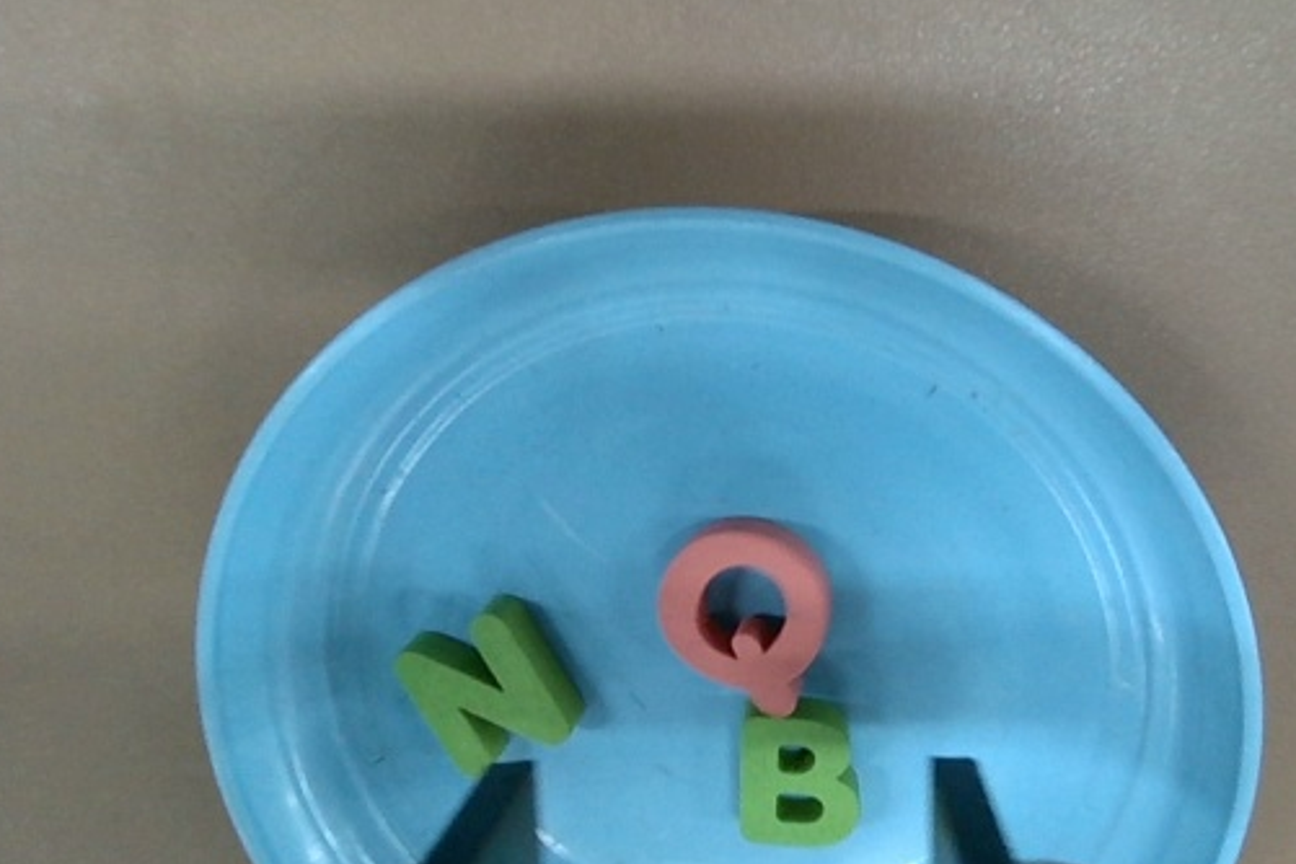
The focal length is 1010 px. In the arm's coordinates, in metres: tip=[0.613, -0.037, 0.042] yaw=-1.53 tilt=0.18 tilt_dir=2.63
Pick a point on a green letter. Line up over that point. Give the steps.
Green letter: at (800, 790)
Spot straight below the gripper: (757, 698)
Gap right in the image: about 0.008 m
Gap up in the image: about -0.019 m
Image right, in the arm's axes = (cos(yaw), sin(yaw)) = (cos(-1.53), sin(-1.53)) = (0.041, -0.999)
Image up, in the arm's axes = (-sin(yaw), cos(yaw)) = (0.999, 0.041)
Move = gap right * image right + gap up * image up = 0.008 * (0.041, -0.999) + (-0.019) * (0.999, 0.041) = (-0.019, -0.009) m
New position = tip + move = (0.613, -0.037) + (-0.019, -0.009) = (0.594, -0.046) m
Distance to move = sqrt((-0.019)^2 + (-0.009)^2) = 0.021 m
Lined up to begin with (within 0.02 m)? 0.021 >= 0.02, so no
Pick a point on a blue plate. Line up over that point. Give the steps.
Blue plate: at (593, 389)
Spot straight below the gripper: (757, 698)
Gap right in the image: about -0.029 m
Gap up in the image: about 0.061 m
Image right, in the arm's axes = (cos(yaw), sin(yaw)) = (cos(-1.53), sin(-1.53)) = (0.041, -0.999)
Image up, in the arm's axes = (-sin(yaw), cos(yaw)) = (0.999, 0.041)
Move = gap right * image right + gap up * image up = -0.029 * (0.041, -0.999) + 0.061 * (0.999, 0.041) = (0.060, 0.031) m
New position = tip + move = (0.613, -0.037) + (0.060, 0.031) = (0.673, -0.006) m
Distance to move = sqrt(0.060^2 + 0.031^2) = 0.068 m
Lined up to begin with (within 0.02 m)? 0.068 >= 0.02, so no
